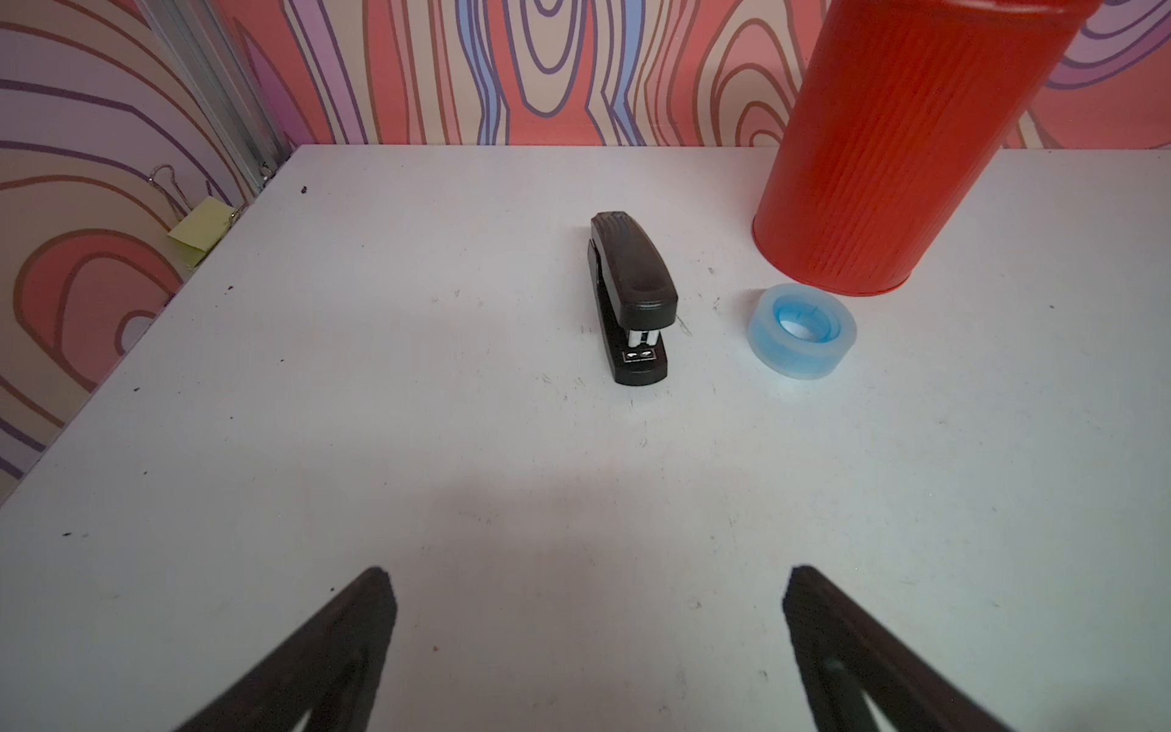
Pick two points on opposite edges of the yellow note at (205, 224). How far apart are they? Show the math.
Physical size ≈ 4.7 cm
Opposite edges: (180, 250), (227, 204)
Size in pixels = √((227 − 180)² + (250 − 204)²) = 66 px
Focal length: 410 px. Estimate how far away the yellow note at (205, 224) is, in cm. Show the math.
Depth = focal length × physical size ÷ size in pixels = 410 × 4.7 ÷ 66 = 29.2 cm
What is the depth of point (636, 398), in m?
0.210
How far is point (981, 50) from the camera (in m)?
0.164
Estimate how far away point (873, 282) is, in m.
0.251
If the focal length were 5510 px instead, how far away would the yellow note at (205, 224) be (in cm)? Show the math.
Depth = focal length × physical size ÷ size in pixels = 5510 × 4.7 ÷ 66 = 392.4 cm
